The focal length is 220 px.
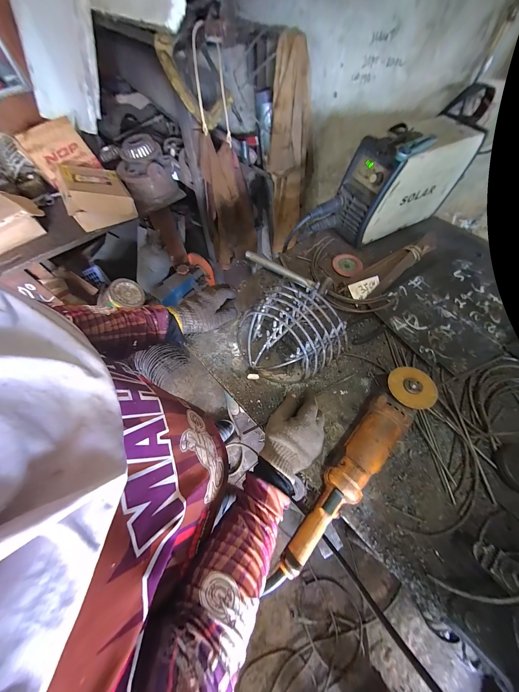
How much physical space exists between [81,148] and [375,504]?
155.1 centimetres

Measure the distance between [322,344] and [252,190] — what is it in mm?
1148

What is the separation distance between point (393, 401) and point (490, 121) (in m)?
0.750

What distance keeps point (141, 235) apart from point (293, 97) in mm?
929

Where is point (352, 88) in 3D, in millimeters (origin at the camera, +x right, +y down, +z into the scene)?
(307, -852, 736)

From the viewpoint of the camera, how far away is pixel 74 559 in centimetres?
13.3

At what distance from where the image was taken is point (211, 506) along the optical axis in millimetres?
317

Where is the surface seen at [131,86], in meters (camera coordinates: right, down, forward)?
(-0.701, -1.424, 1.224)

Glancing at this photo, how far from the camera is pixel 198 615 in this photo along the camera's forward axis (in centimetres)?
23.7

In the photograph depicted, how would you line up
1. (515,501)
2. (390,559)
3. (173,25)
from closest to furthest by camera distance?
1. (390,559)
2. (515,501)
3. (173,25)

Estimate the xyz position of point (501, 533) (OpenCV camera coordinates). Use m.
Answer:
(0.389, 0.301, 0.359)

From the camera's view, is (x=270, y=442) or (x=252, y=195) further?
(x=252, y=195)

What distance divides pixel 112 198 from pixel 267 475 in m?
1.044

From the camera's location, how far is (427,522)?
373mm

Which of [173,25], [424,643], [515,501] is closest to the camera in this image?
[515,501]

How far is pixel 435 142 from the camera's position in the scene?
0.499 m

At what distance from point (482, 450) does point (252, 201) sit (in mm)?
1402

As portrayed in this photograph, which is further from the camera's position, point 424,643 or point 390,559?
point 424,643

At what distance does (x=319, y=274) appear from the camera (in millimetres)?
628

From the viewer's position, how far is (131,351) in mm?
413

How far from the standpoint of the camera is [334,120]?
828mm

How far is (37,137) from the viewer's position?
0.856m

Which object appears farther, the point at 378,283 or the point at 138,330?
the point at 378,283
